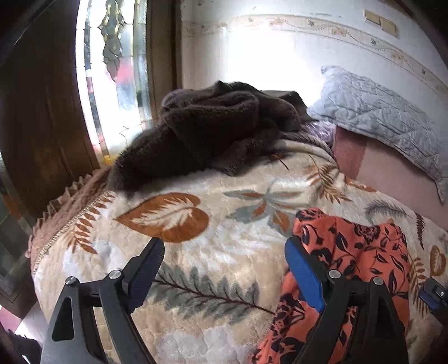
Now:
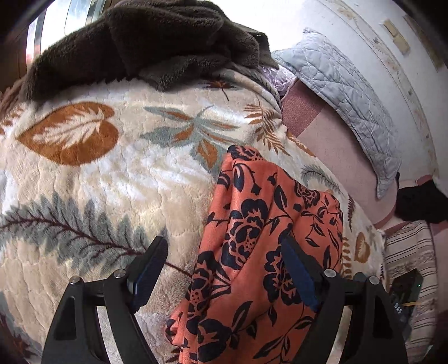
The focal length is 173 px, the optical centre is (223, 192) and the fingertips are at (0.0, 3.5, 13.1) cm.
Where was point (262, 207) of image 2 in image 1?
[326, 253]
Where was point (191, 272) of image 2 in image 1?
[276, 311]
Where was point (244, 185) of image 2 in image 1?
[310, 240]
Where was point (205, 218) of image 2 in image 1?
[285, 270]
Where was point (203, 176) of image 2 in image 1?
[280, 240]
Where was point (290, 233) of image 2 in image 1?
[354, 267]
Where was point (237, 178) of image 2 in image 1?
[305, 235]
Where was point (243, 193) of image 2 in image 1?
[310, 246]
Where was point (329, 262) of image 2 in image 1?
[394, 284]
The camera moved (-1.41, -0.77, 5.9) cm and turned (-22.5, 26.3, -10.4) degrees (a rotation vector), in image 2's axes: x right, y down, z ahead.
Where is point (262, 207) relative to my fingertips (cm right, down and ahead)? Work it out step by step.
In image 1: (326, 253)
Lens distortion: too large to triangulate
Depth: about 15.8 cm
Right of the camera = (x - centre x) * depth / focal length = (262 - 223) * 15.8 / 173 = 3.6 cm
Down from the camera = (y - centre y) * depth / focal length = (207 - 192) * 15.8 / 173 = 1.4 cm
Offset = (right, down, depth) - fingertips = (3.6, 1.4, 15.8) - (0.0, 3.5, 13.1) = (3.6, -2.1, 2.7) cm
Is that point where the fingertips would close? no
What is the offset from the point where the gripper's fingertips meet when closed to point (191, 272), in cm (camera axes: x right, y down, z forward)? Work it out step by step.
In image 1: (276, 311)
Lens distortion: too large to triangulate
Depth: about 15.1 cm
Right of the camera: about -3.1 cm
Down from the camera: about 7.6 cm
Offset = (right, down, depth) - fingertips = (-3.1, 7.6, 15.1) - (0.0, 3.5, 13.1) = (-3.1, 4.1, 2.0) cm
Is that point where the fingertips would close? no
